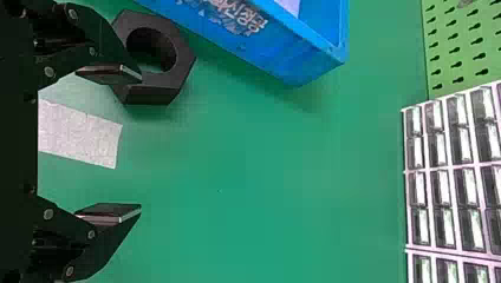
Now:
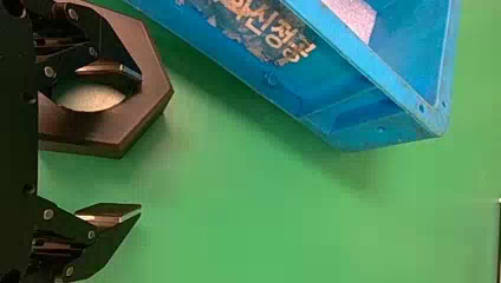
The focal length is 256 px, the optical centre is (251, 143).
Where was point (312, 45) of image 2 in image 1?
[265, 20]
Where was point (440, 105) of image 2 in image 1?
[341, 45]
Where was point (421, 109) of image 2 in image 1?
[330, 49]
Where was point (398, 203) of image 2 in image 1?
[335, 118]
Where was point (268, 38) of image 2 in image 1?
[239, 19]
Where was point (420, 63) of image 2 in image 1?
[329, 22]
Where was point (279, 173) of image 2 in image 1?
[257, 105]
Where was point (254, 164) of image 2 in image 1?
[242, 101]
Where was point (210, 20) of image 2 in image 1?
[201, 12]
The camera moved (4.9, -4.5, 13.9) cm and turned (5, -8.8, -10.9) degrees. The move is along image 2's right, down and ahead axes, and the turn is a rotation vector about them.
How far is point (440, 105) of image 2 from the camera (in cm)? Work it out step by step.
Match in image 1: (341, 45)
Lens distortion: small
Without the rotation = (341, 45) rotated by (-5, 8.8, 10.9) degrees = (401, 87)
Parallax in x = 401 − 440 = -39 px
Pixels from centre = 401 − 251 = 150 px
Depth = (focal length × move right − pixels from centre × move ahead) / parallax = (256 × 4.9 − 150 × 13.9) / (-39) = (1254.4 − 2085) / (-39) = -830.6 / (-39) = 21.3 cm
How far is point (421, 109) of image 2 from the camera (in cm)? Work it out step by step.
Match in image 1: (330, 49)
Lens distortion: small
Without the rotation = (330, 49) rotated by (-5, 8.8, 10.9) degrees = (388, 89)
Parallax in x = 388 − 421 = -33 px
Pixels from centre = 388 − 251 = 137 px
Depth = (focal length × move right − pixels from centre × move ahead) / parallax = (256 × 4.9 − 137 × 13.9) / (-33) = (1254.4 − 1904.3) / (-33) = -649.9 / (-33) = 19.7 cm
